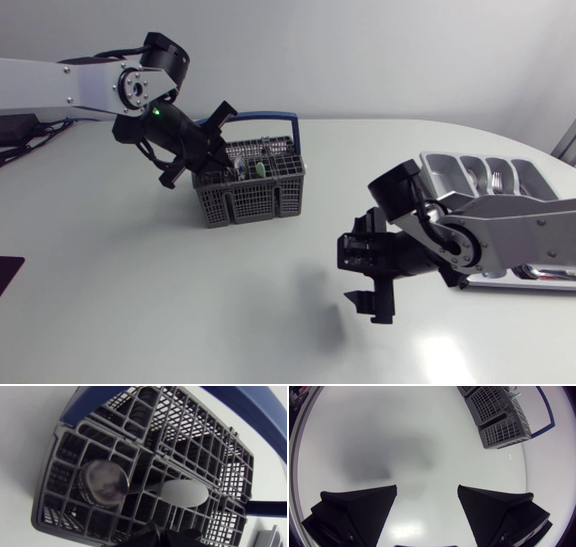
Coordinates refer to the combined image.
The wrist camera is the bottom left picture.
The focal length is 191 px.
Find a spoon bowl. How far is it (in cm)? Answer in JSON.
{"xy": [183, 492], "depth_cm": 13.0}
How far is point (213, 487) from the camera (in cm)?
18.0
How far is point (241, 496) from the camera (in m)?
0.219
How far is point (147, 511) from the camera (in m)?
0.139
